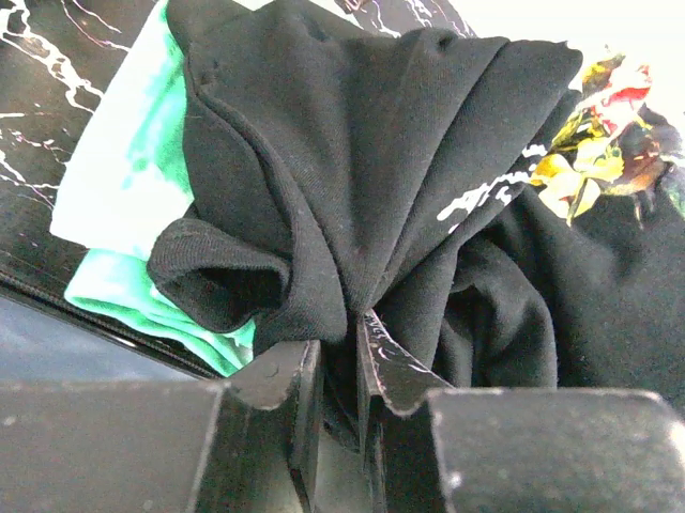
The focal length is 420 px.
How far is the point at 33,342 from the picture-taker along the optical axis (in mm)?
211

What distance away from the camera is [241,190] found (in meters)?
0.125

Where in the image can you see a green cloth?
(128, 182)

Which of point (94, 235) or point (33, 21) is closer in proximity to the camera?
point (94, 235)

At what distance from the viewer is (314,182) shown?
0.415ft

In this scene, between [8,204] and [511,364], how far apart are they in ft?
0.973

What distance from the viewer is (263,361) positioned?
91mm

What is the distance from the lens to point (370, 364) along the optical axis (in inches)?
3.62

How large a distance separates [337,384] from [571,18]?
2.159 ft

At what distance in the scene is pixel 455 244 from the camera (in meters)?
0.134

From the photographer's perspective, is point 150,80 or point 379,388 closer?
point 379,388

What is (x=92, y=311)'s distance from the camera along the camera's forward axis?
0.520 ft

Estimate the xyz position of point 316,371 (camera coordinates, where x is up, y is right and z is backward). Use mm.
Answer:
(-26, -7, -98)

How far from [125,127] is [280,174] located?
0.252 feet

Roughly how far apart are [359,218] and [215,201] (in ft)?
0.148

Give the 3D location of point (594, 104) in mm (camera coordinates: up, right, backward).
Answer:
(65, 104, -172)

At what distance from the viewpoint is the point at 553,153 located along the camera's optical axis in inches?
6.64

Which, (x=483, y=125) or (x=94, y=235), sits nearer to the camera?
(x=483, y=125)
